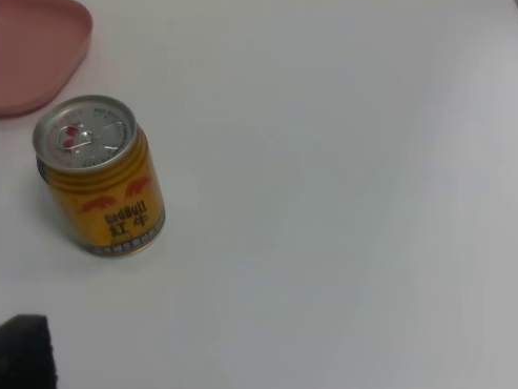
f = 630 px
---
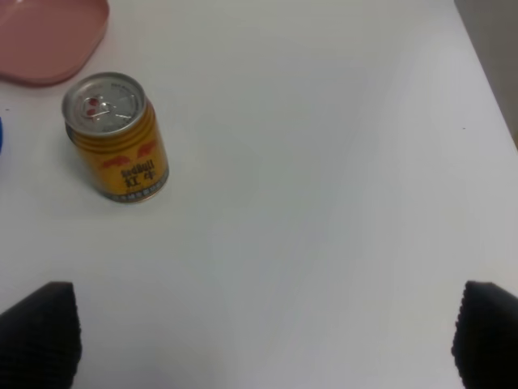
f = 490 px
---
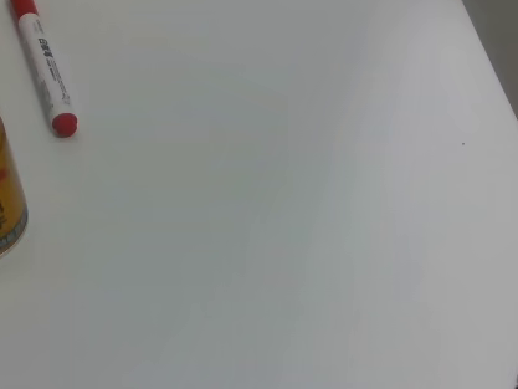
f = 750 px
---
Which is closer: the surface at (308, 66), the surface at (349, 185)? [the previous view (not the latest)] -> surface at (349, 185)
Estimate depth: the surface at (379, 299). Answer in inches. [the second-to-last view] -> 14.7
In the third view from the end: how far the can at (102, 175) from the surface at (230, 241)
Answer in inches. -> 4.2
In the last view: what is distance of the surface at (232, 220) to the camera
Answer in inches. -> 17.5
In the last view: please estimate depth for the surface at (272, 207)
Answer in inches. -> 17.9
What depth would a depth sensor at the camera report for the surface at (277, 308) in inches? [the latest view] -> 16.2
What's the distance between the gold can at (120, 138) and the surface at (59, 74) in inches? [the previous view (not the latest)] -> 6.6
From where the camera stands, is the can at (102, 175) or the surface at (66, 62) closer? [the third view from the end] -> can at (102, 175)
